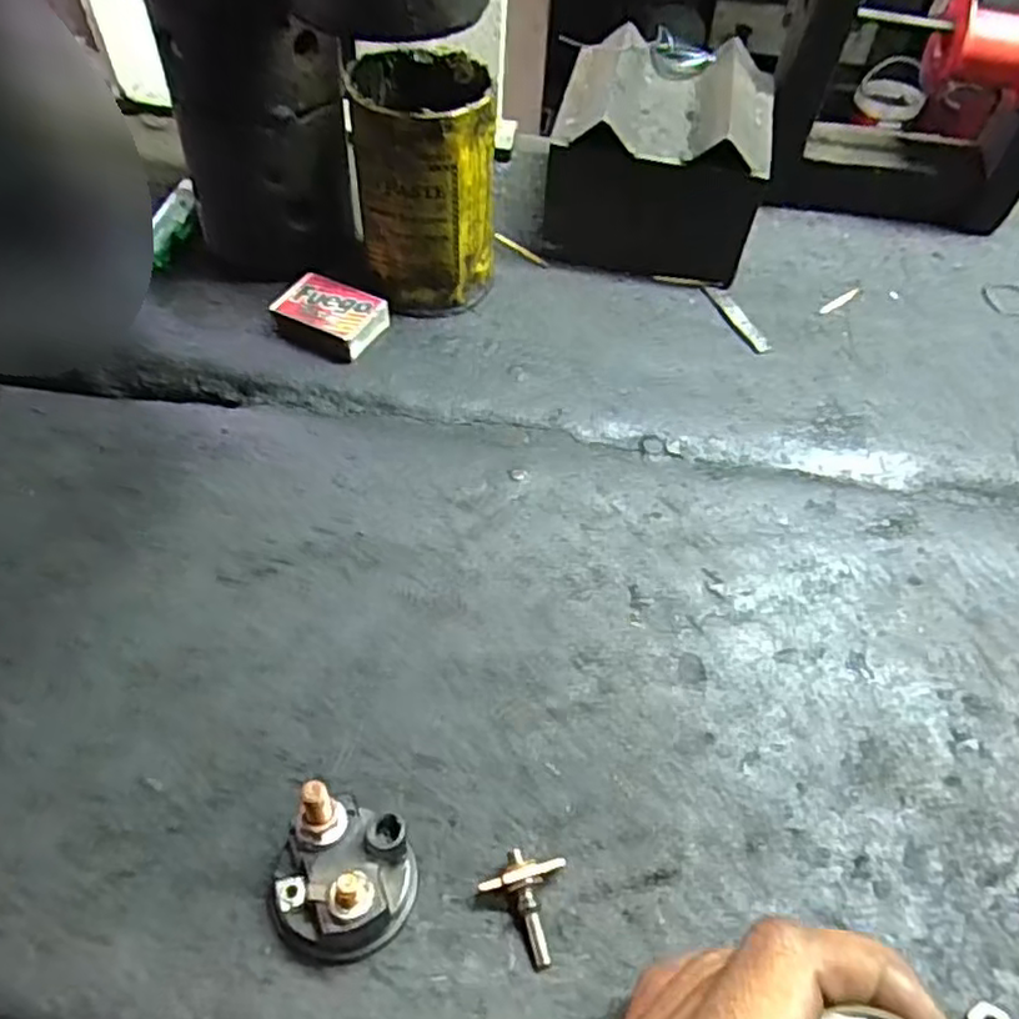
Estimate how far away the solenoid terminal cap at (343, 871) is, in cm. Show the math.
Edges: (322, 780), (322, 964)
Actual size ≈ 5.8 cm
Apparent size = 964 − 780 = 184 px
Focal length ≈ 780 px
Depth = focal length × actual size / apparent size = 780 × 5.8 / 184 = 24.6 cm
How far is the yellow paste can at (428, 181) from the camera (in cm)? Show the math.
Edges: (414, 47), (447, 313)
Actual size ≈ 14.4 cm
Apparent size = √((447 − 414)² + (313 − 47)²) = 268 px
Depth = focal length × actual size / apparent size = 780 × 14.4 / 268 = 41.9 cm
